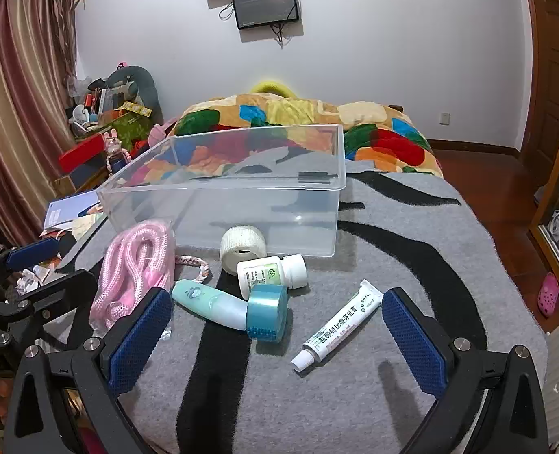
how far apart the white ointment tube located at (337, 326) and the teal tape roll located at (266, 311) Just about 4.7 cm.
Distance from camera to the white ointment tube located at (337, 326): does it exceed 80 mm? Yes
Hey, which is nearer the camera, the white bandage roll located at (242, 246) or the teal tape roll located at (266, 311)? It's the teal tape roll.
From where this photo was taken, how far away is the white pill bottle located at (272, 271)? Roughly 17.7 cm from the viewpoint.
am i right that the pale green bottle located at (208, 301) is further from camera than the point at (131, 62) No
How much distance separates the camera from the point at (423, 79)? 133.4 cm from the camera.
